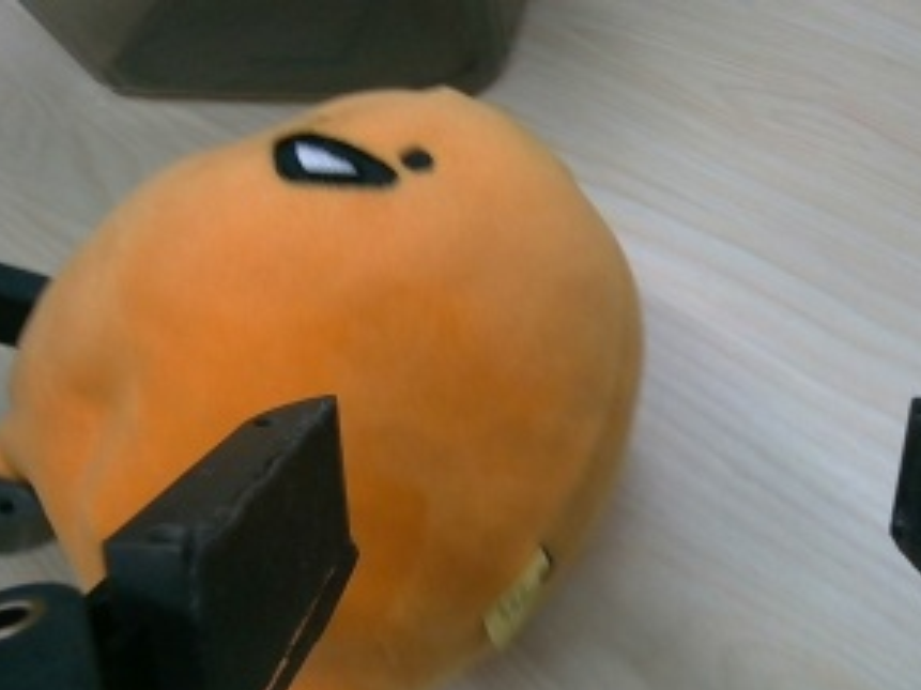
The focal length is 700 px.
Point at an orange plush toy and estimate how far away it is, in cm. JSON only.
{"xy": [364, 258], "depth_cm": 12.5}
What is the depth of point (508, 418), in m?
0.13
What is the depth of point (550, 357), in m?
0.14
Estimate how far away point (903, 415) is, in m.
0.20
